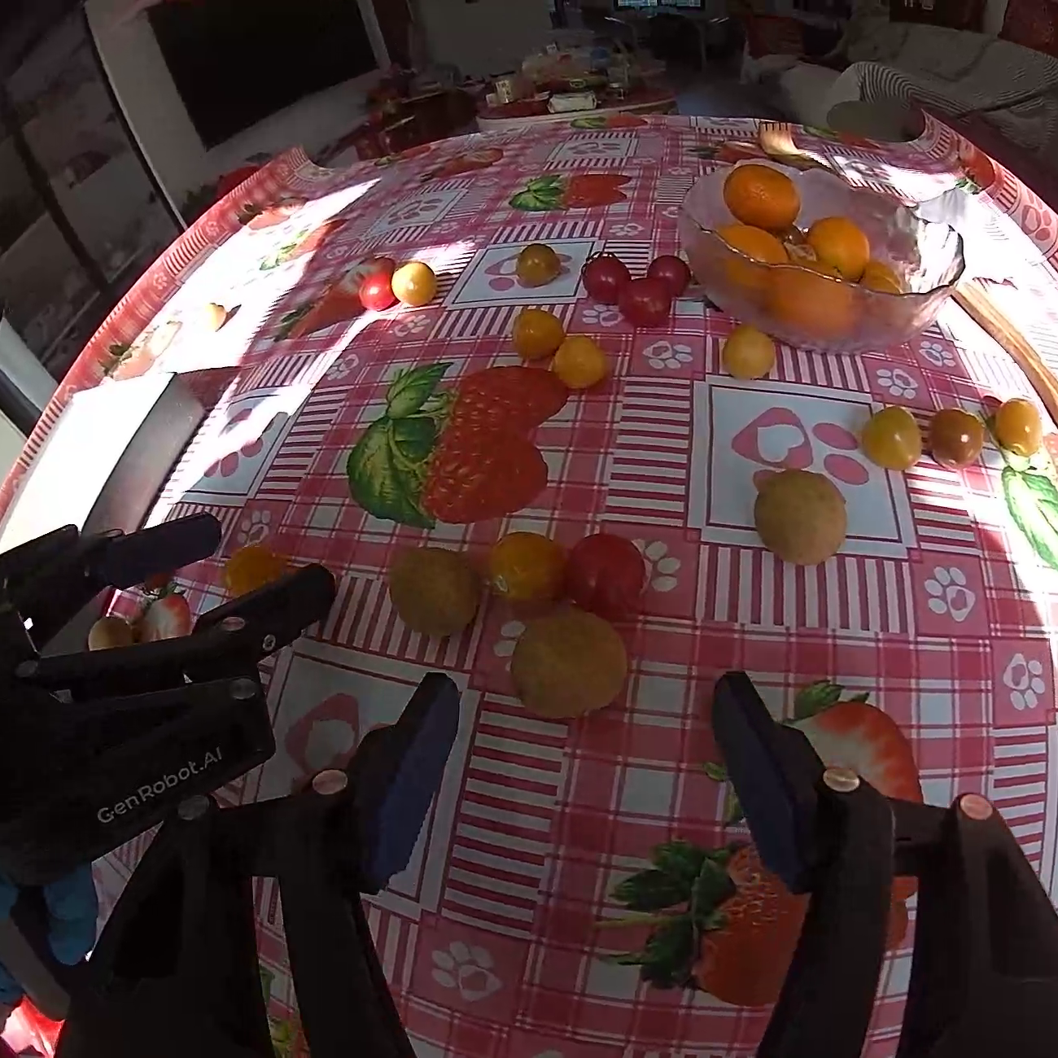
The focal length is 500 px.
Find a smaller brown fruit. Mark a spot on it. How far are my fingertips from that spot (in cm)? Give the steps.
Where the fingertips would meet: pixel (587, 693), depth ≈ 12.9 cm
Smaller brown fruit: pixel (435, 589), depth ≈ 12.7 cm
Ahead = object depth − fingertip depth = 12.7 − 12.9 = -0.2 cm
Right of the fingertips ≈ -4.0 cm
Down from the fingertips ≈ -2.8 cm
Distance = √(ahead² + right² + down²) = √((-0.2)² + (-4.0)² + (-2.8)²) = 4.9 cm
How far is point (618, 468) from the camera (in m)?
0.162
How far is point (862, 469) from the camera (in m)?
0.150
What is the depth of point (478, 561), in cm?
15.2
